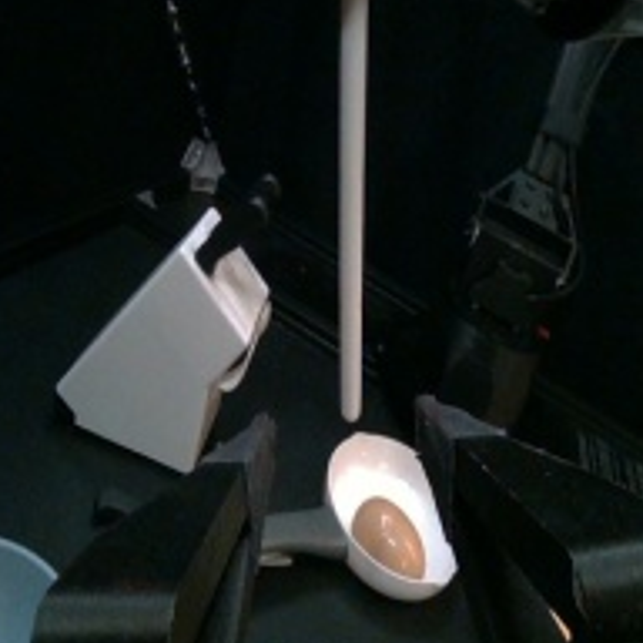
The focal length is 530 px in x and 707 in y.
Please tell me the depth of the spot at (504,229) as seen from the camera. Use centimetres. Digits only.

56.5

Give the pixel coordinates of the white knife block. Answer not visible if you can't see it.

(165,336)

